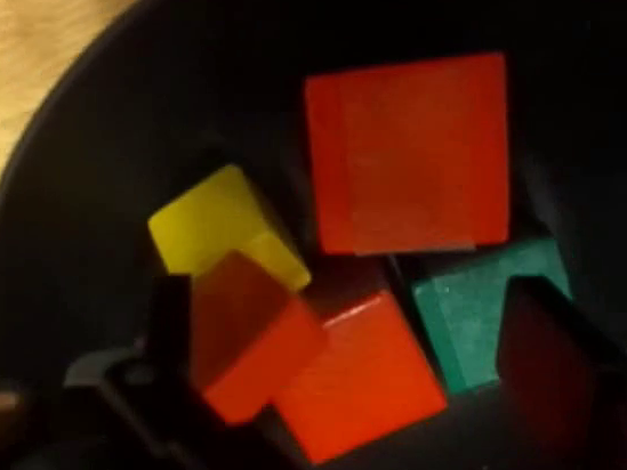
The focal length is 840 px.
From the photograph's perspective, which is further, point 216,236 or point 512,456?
point 512,456

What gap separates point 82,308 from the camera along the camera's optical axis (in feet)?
0.619

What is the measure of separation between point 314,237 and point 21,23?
3.51 inches

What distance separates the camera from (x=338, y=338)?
194 mm

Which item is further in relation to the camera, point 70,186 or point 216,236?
point 216,236

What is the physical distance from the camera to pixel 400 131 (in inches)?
6.72

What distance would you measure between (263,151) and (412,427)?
0.292 feet

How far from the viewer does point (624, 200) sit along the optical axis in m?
0.207

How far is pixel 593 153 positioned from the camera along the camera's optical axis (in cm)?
20.6

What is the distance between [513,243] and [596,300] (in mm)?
36

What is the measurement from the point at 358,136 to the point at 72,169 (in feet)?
0.187

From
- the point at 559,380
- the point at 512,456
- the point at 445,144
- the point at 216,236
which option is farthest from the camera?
the point at 512,456

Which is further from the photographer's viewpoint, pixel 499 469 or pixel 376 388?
pixel 499 469

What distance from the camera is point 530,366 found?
0.163m

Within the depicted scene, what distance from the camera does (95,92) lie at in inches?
5.73

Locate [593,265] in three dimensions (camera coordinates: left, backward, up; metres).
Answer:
(-0.069, -0.219, -0.008)

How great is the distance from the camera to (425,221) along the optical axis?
176mm

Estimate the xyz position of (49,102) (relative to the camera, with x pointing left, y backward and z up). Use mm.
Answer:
(44, -137, 22)

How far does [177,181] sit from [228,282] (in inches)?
1.38

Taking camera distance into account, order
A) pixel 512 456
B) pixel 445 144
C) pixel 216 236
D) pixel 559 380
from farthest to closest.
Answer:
pixel 512 456
pixel 216 236
pixel 445 144
pixel 559 380

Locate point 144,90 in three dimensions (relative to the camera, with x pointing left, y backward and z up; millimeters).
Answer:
(34, -163, 29)

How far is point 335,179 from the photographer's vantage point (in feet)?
0.567

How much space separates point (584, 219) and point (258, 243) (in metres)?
0.083
